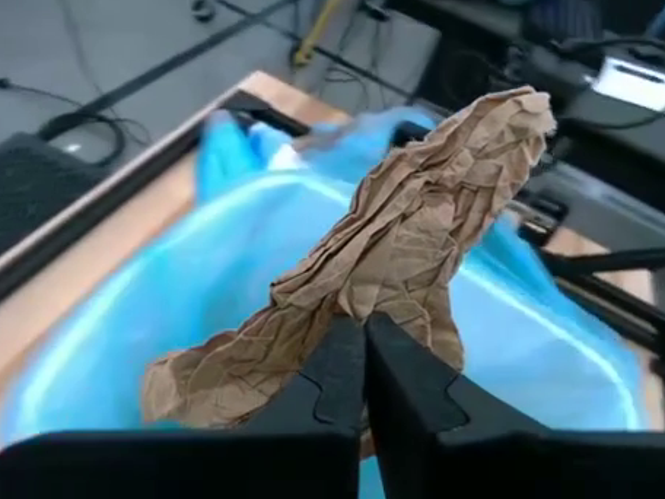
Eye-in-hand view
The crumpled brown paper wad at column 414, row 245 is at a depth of 5 inches.
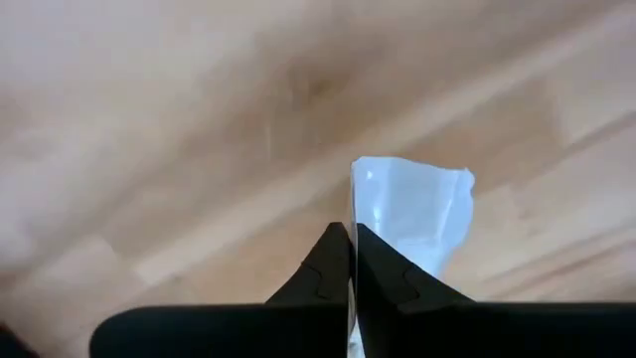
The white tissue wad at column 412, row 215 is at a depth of 7 inches.
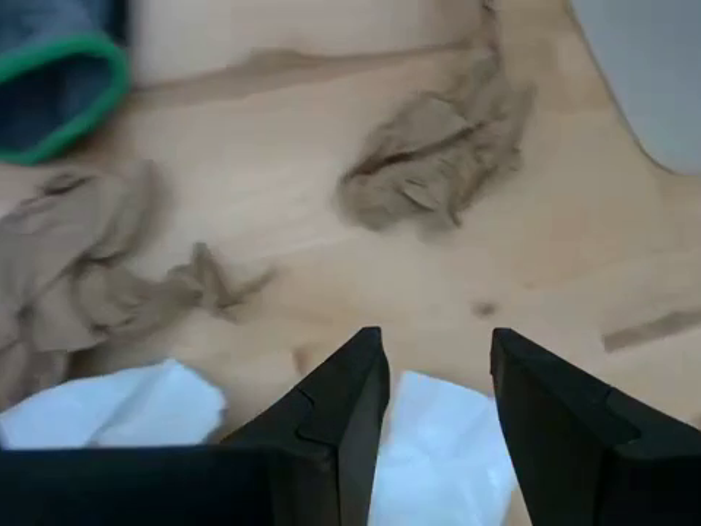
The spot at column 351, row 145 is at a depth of 9 inches.
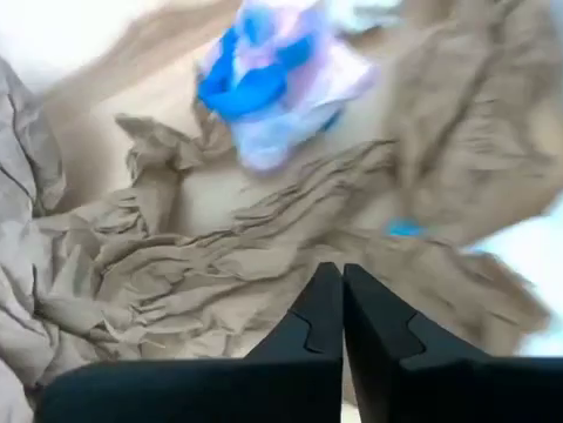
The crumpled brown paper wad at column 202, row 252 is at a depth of 6 inches.
